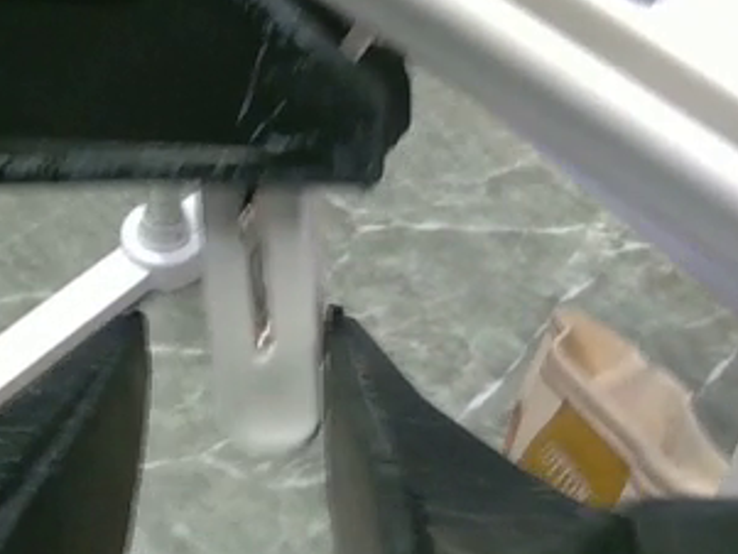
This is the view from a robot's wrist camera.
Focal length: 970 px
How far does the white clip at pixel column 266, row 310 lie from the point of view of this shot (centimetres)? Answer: 13 cm.
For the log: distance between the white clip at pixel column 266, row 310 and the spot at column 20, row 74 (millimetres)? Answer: 46 mm.
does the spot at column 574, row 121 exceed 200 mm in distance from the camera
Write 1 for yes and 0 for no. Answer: 0
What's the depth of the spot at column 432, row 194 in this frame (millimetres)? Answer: 703 mm.
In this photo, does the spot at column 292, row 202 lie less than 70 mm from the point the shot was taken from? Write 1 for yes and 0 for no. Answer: 0
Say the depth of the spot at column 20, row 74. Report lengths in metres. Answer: 0.10 m.
